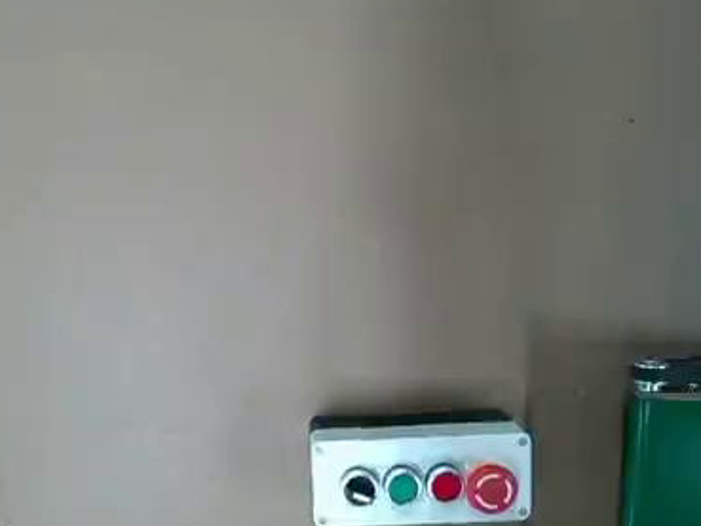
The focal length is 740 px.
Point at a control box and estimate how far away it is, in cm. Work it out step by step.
Position in the image: (403, 469)
Edge pixels: (312, 473), (531, 466)
Size in pixels = sqrt((531 - 312)^2 + (473 - 466)^2) = 219 px
Real size ≈ 16.9 cm
Distance = focal length * real size / size in pixels = 740 * 16.9 / 219 = 57.1 cm
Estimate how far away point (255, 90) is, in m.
0.602
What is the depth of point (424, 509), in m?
0.565
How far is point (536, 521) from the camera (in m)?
0.644
